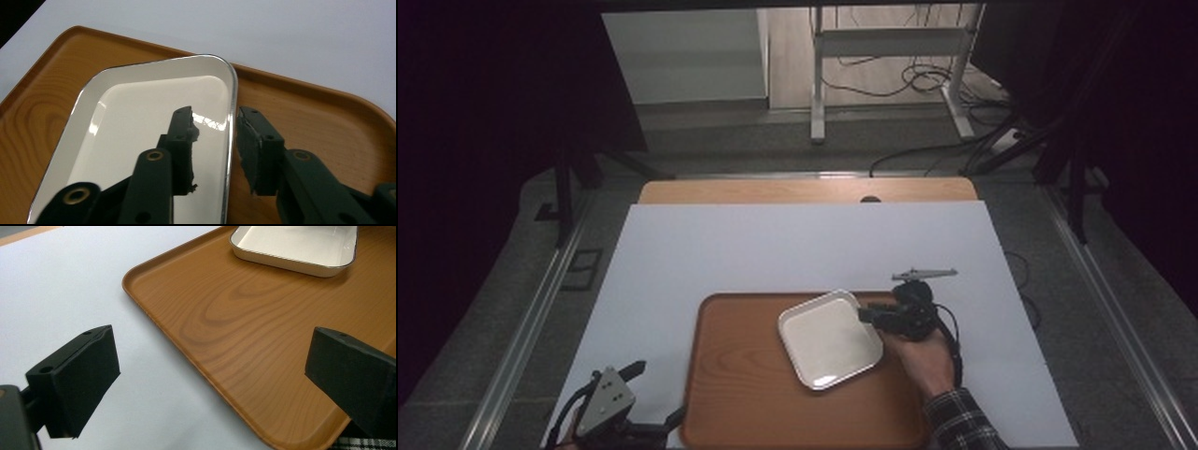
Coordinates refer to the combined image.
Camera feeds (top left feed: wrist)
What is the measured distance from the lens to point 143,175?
0.06 m

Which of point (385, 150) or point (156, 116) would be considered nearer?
point (385, 150)

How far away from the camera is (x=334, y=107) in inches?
4.68

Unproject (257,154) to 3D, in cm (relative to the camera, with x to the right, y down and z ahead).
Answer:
(2.2, 1.6, 7.4)

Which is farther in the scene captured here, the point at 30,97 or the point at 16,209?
the point at 30,97

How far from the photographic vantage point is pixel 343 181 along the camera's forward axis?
0.10 metres

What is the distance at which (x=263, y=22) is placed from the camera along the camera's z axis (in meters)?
0.17

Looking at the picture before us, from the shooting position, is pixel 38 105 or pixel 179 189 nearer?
pixel 179 189

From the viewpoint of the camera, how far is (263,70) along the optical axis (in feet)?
0.51

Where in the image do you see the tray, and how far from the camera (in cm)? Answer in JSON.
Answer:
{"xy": [302, 107], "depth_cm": 12.8}

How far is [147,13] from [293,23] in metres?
0.17

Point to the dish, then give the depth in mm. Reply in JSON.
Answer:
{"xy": [141, 116], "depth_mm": 178}

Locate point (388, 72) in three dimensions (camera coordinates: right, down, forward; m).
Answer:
(0.114, -0.024, 0.121)

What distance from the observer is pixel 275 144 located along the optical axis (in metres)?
0.07

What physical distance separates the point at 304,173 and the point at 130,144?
0.459 feet

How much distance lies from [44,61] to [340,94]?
0.34m

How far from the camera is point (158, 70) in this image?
184mm

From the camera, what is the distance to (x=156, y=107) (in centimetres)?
17.6

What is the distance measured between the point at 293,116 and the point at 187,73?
9.1 centimetres
